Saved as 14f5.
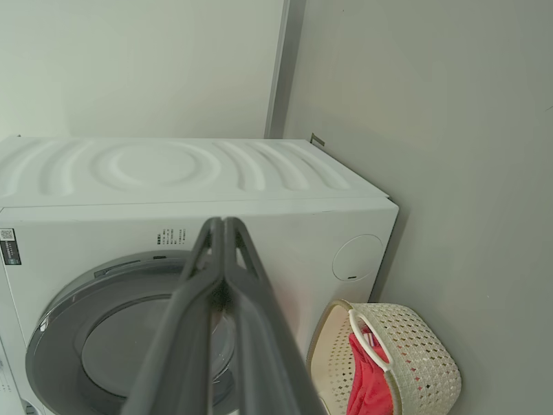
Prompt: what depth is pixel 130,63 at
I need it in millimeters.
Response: 920

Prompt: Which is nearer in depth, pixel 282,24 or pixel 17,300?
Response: pixel 17,300

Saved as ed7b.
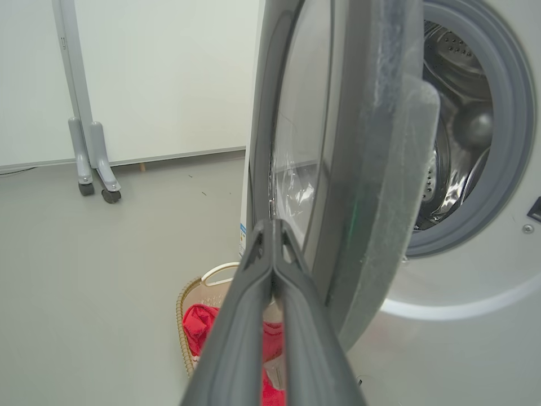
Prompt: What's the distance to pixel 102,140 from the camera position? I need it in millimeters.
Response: 1013

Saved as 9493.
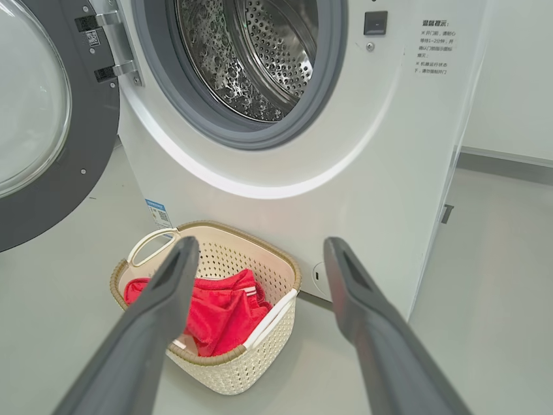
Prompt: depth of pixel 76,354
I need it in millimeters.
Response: 561

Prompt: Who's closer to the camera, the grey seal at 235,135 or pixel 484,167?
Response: grey seal at 235,135

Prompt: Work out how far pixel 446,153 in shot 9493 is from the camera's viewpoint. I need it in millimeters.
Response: 375

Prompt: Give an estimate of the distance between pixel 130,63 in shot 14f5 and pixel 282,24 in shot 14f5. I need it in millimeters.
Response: 467

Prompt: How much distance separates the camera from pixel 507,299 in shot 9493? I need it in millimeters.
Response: 615

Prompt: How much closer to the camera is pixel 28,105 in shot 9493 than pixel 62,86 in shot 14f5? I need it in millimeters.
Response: 453

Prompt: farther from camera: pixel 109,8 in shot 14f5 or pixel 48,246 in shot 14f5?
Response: pixel 109,8 in shot 14f5

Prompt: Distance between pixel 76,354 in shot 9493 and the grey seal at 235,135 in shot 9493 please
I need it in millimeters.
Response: 516

